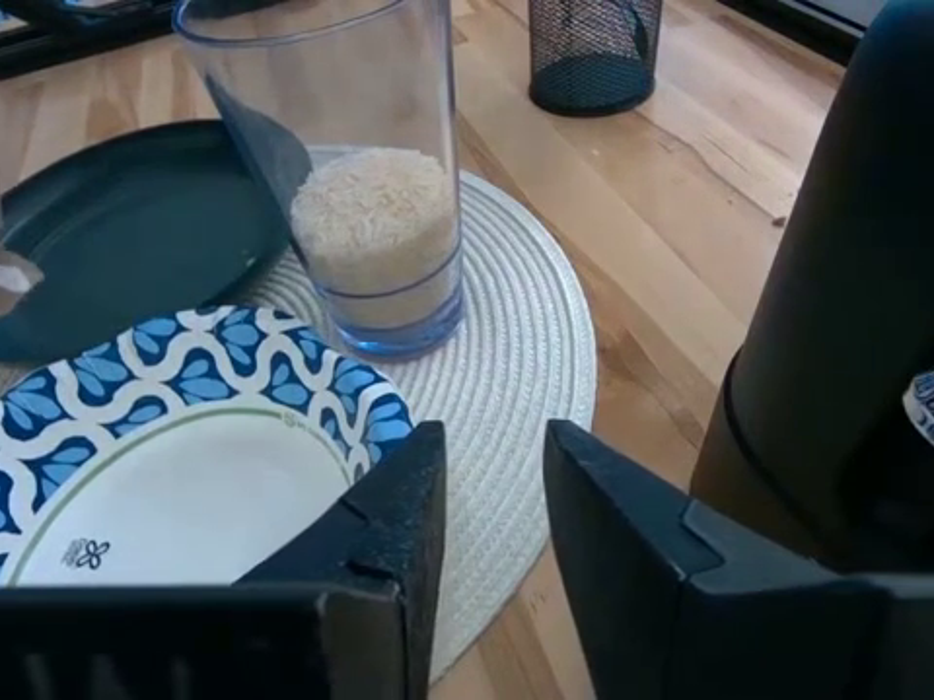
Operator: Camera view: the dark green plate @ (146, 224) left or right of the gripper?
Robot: left
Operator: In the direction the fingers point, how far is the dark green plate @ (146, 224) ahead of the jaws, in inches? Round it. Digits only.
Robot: 11
